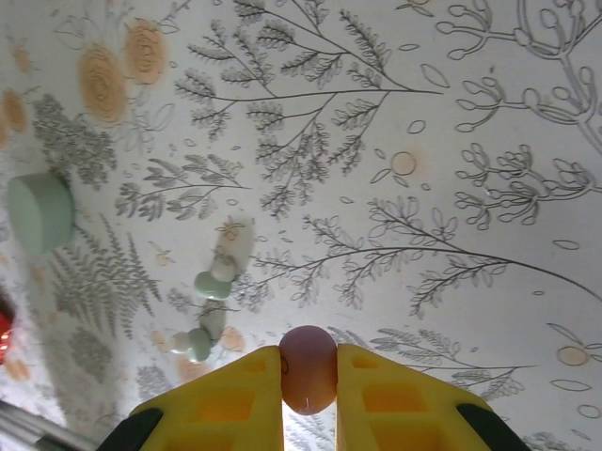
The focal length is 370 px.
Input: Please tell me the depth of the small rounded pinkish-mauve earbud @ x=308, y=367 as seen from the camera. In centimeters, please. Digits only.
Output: 8.6
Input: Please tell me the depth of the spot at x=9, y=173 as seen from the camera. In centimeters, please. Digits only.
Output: 29.0
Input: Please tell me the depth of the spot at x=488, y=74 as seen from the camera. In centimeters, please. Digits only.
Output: 11.3
